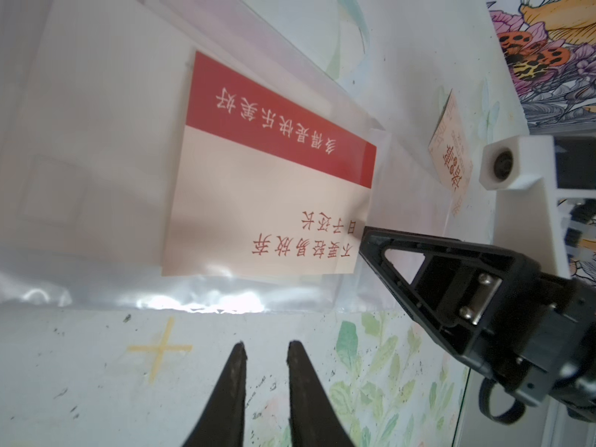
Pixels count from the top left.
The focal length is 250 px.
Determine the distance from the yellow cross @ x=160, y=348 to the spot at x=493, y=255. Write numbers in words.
eight inches

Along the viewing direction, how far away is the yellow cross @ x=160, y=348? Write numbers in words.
five inches

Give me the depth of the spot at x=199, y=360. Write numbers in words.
six inches

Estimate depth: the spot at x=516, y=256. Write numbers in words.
six inches

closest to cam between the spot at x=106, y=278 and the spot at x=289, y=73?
the spot at x=106, y=278

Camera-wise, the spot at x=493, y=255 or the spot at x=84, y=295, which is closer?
the spot at x=84, y=295

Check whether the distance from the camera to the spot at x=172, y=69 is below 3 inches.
nope

